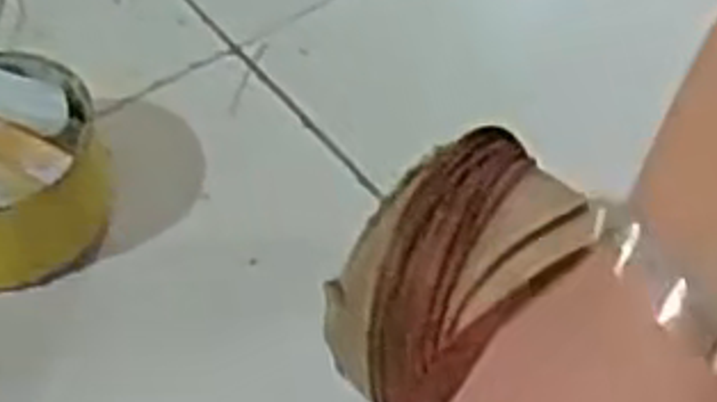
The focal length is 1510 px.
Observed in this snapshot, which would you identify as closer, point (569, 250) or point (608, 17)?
point (569, 250)

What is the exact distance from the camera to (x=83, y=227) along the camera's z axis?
0.599 m

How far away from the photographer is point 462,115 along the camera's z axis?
0.680 meters

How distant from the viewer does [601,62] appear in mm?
696

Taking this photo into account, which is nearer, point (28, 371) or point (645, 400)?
point (645, 400)

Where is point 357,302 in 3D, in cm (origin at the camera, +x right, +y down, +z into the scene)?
(0.0, 3.3, 49.3)

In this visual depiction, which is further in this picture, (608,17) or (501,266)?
(608,17)

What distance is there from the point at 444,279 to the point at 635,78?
0.800 feet

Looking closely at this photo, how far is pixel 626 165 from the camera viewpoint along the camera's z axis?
26.54 inches

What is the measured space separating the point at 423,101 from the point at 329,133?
2.03 inches

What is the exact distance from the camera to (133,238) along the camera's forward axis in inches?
23.71

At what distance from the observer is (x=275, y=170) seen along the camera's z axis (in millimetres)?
629

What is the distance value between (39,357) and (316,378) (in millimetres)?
103

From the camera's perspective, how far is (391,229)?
491 mm

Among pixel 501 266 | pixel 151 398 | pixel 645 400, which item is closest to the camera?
pixel 645 400

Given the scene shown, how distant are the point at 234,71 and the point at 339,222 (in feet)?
0.305

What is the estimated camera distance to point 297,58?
0.665 metres

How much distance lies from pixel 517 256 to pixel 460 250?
0.060ft

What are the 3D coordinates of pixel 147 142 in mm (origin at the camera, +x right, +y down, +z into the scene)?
(-86, -24, 624)

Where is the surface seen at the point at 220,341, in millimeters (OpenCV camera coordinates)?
(-52, 53, 579)

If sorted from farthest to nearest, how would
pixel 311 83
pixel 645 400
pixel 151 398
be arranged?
pixel 311 83
pixel 151 398
pixel 645 400

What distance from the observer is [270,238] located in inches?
23.78

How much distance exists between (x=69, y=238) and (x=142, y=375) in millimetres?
67
